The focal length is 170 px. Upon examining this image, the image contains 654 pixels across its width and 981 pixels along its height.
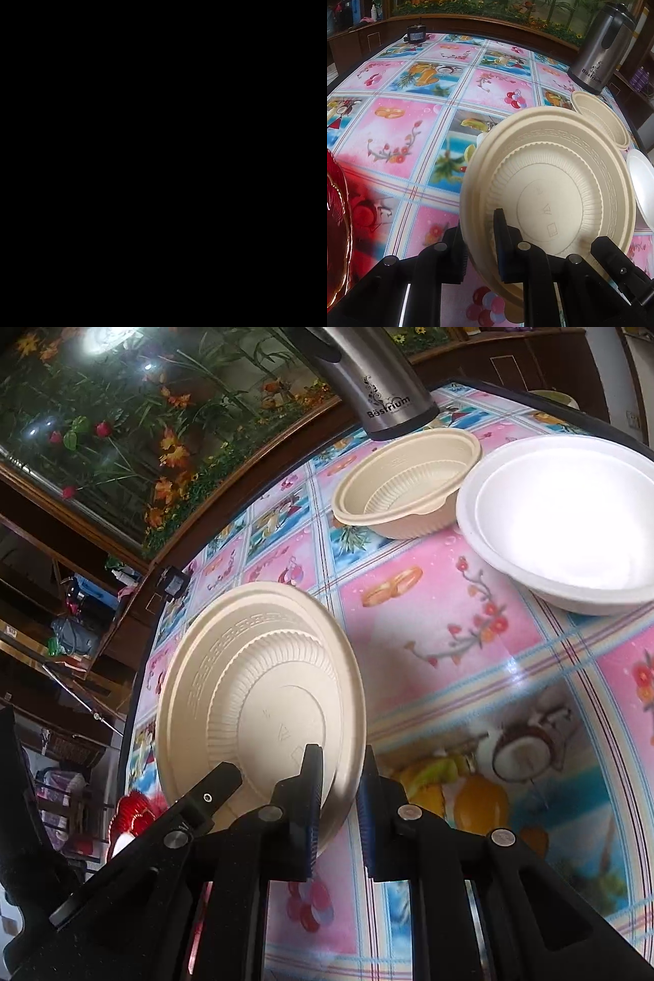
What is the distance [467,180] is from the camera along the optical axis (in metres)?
0.093

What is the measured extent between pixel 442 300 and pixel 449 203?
10.0 cm

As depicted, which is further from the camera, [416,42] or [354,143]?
[416,42]

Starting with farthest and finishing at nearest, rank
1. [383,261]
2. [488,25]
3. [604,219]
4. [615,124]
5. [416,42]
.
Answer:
[488,25], [416,42], [615,124], [604,219], [383,261]

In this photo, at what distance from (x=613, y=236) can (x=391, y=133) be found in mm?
275

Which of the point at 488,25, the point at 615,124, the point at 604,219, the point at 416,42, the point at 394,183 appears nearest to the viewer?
the point at 604,219

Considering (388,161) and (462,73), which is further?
(462,73)

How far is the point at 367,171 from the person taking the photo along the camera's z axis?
16.1cm

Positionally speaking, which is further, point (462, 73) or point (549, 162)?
point (462, 73)

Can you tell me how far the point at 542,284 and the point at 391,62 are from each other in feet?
1.512

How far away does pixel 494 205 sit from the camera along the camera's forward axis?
125 millimetres

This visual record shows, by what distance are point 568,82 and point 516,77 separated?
0.612ft

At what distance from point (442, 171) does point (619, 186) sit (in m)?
0.182

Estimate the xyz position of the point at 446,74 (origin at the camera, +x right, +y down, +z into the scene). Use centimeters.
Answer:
(-8.4, -17.5, 29.2)

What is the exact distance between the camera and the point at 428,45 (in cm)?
37.5

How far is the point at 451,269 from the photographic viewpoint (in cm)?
6.5

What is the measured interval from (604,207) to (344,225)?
24.0cm

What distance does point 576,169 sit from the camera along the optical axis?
14.7cm

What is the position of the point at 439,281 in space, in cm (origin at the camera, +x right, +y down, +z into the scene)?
(-2.2, 5.2, 5.8)

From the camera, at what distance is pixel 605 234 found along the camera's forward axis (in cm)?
11.5

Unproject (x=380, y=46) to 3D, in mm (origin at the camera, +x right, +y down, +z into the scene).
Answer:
(-347, -384, 357)

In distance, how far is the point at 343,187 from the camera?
0.109 metres

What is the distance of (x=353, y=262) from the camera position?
0.344 feet
